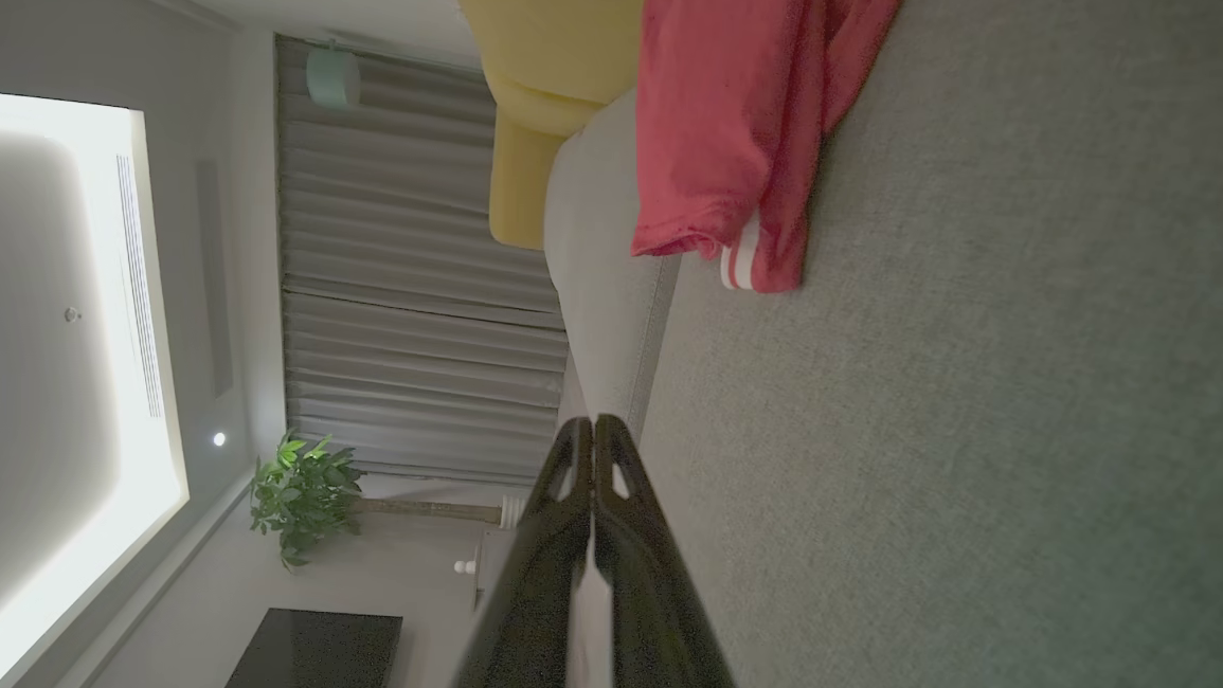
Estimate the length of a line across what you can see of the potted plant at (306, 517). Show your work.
Actual size ~ 78.0 cm
Edges: (306, 440), (306, 563)
Apparent size = 563 - 440 = 123 px
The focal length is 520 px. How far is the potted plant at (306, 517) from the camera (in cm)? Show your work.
Depth = focal length * actual size / apparent size = 520 * 78.0 / 123 = 329.8 cm
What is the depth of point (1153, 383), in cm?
9.5
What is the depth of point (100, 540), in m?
2.673
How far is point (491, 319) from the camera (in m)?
3.779
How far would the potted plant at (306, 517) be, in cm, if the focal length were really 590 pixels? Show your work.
Depth = focal length * actual size / apparent size = 590 * 78.0 / 123 = 374.1 cm
